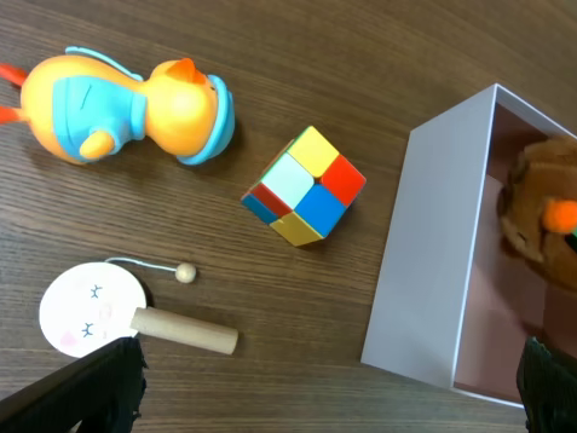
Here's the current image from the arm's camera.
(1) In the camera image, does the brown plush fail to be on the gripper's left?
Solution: Yes.
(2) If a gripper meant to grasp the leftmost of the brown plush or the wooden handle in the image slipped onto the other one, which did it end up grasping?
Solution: The brown plush.
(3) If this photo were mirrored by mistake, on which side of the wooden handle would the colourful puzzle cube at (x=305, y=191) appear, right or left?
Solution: Left.
